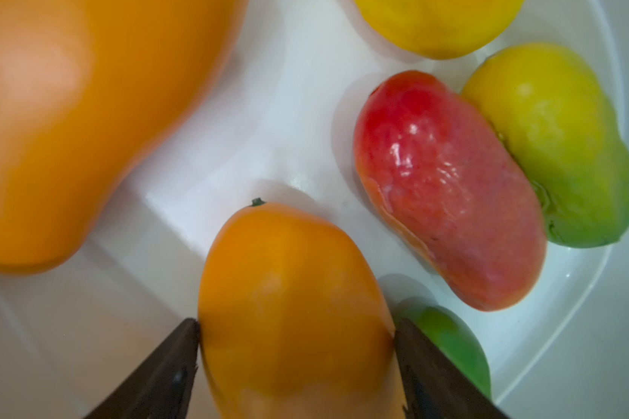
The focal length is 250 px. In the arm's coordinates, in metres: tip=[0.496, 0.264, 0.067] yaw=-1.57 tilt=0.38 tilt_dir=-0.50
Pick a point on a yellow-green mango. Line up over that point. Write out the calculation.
Yellow-green mango: pixel (555, 142)
Going straight down, the gripper lands at: (298, 332)
Offset right in the image ≈ 0.108 m
Offset up in the image ≈ 0.067 m
Image right, in the arm's axes = (cos(yaw), sin(yaw)) = (cos(-1.57), sin(-1.57)) = (0.001, -1.000)
Image up, in the arm's axes = (-sin(yaw), cos(yaw)) = (1.000, 0.001)
Move = offset right × image right + offset up × image up = 0.108 × (0.001, -1.000) + 0.067 × (1.000, 0.001) = (0.067, -0.108) m
Goal = tip + move = (0.496, 0.264) + (0.067, -0.108) = (0.563, 0.156) m
Distance to move = √(0.067² + (-0.108)²) = 0.127 m
Lined up before moving (within 0.02 m)? 0.127 ≥ 0.02, so no
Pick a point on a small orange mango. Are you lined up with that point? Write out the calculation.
Small orange mango: pixel (286, 272)
Going straight down, the gripper lands at: (298, 332)
Offset right in the image ≈ -0.006 m
Offset up in the image ≈ 0.026 m
Image right, in the arm's axes = (cos(yaw), sin(yaw)) = (cos(-1.57), sin(-1.57)) = (0.001, -1.000)
Image up, in the arm's axes = (-sin(yaw), cos(yaw)) = (1.000, 0.001)
Move = offset right × image right + offset up × image up = -0.006 × (0.001, -1.000) + 0.026 × (1.000, 0.001) = (0.026, 0.006) m
Goal = tip + move = (0.496, 0.264) + (0.026, 0.006) = (0.522, 0.270) m
Distance to move = √(0.026² + 0.006²) = 0.027 m
Lined up (within 0.02 m)? 0.027 ≥ 0.02, so no
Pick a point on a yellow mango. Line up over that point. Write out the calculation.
Yellow mango: pixel (432, 0)
Going straight down, the gripper lands at: (298, 332)
Offset right in the image ≈ 0.051 m
Offset up in the image ≈ 0.115 m
Image right, in the arm's axes = (cos(yaw), sin(yaw)) = (cos(-1.57), sin(-1.57)) = (0.001, -1.000)
Image up, in the arm's axes = (-sin(yaw), cos(yaw)) = (1.000, 0.001)
Move = offset right × image right + offset up × image up = 0.051 × (0.001, -1.000) + 0.115 × (1.000, 0.001) = (0.115, -0.051) m
Goal = tip + move = (0.496, 0.264) + (0.115, -0.051) = (0.611, 0.213) m
Distance to move = √(0.115² + (-0.051)²) = 0.126 m
Lined up before moving (within 0.02 m)? 0.126 ≥ 0.02, so no
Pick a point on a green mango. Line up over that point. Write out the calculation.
Green mango: pixel (453, 342)
Going straight down, the gripper lands at: (298, 332)
Offset right in the image ≈ 0.075 m
Offset up in the image ≈ -0.019 m
Image right, in the arm's axes = (cos(yaw), sin(yaw)) = (cos(-1.57), sin(-1.57)) = (0.001, -1.000)
Image up, in the arm's axes = (-sin(yaw), cos(yaw)) = (1.000, 0.001)
Move = offset right × image right + offset up × image up = 0.075 × (0.001, -1.000) + (-0.019) × (1.000, 0.001) = (-0.019, -0.075) m
Goal = tip + move = (0.496, 0.264) + (-0.019, -0.075) = (0.477, 0.189) m
Distance to move = √((-0.019)² + (-0.075)²) = 0.077 m
Lined up before moving (within 0.02 m)? 0.077 ≥ 0.02, so no
